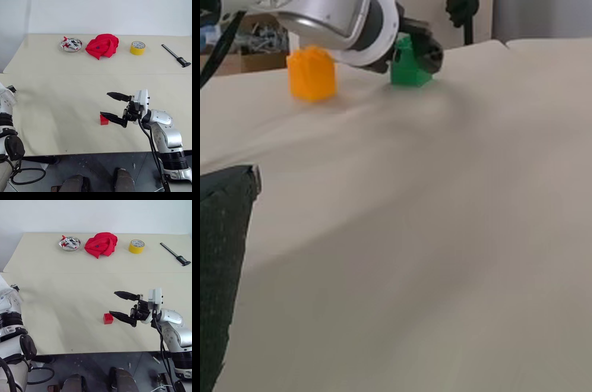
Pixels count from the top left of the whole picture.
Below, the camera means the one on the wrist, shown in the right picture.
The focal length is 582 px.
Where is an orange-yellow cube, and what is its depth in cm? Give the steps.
Location: (310, 75)
Edges: (288, 73), (335, 73)
Span in the image = 335 - 288 = 47 px
Actual span ~ 4.4 cm
Distance = focal length * actual span / span in the image = 582 * 4.4 / 47 = 54.5 cm
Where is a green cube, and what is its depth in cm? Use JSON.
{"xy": [405, 64], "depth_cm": 57.0}
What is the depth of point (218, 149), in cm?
45.7
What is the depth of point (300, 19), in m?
0.404
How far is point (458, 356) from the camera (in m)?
0.256
